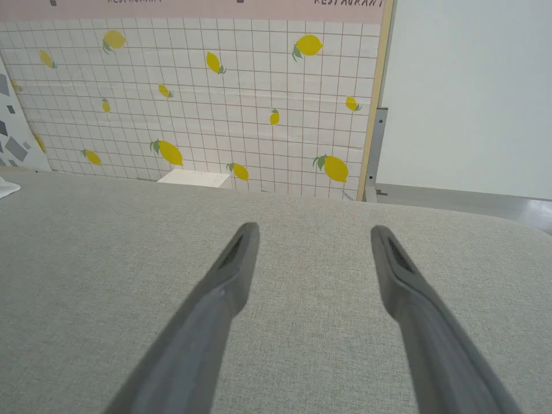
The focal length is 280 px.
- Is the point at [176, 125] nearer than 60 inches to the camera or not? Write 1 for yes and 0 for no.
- 1
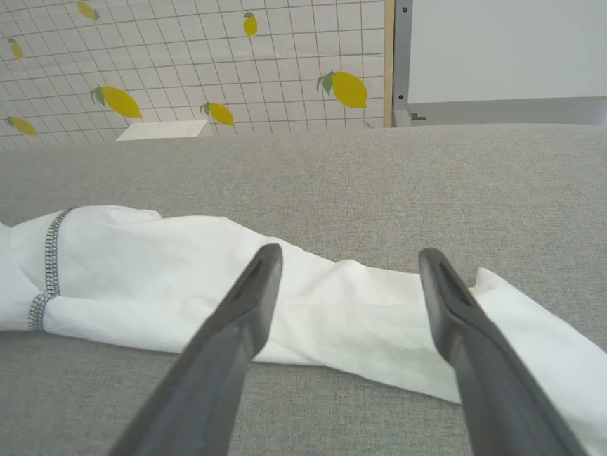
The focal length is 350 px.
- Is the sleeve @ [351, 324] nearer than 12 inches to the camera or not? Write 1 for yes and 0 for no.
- 1
